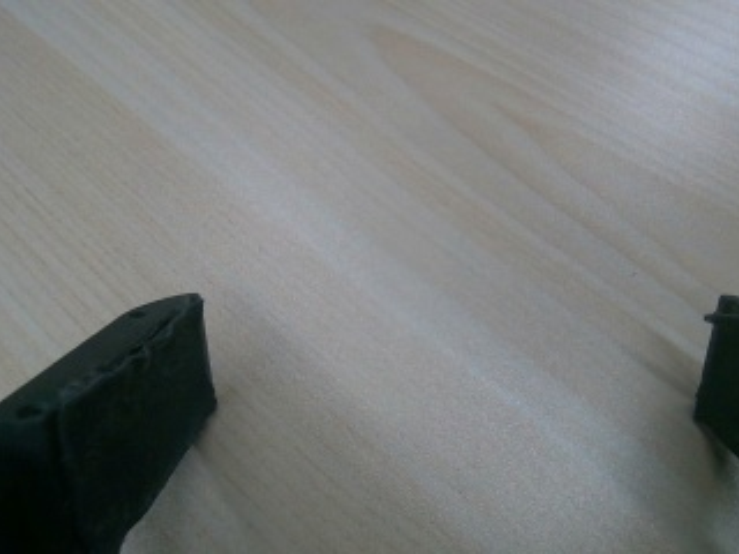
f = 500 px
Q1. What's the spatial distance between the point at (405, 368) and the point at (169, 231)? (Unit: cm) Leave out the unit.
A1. 6.6

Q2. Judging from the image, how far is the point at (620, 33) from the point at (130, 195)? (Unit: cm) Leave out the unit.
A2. 14.6

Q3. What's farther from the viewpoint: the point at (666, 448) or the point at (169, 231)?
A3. point at (169, 231)

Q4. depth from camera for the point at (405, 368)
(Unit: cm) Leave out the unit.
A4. 10.6

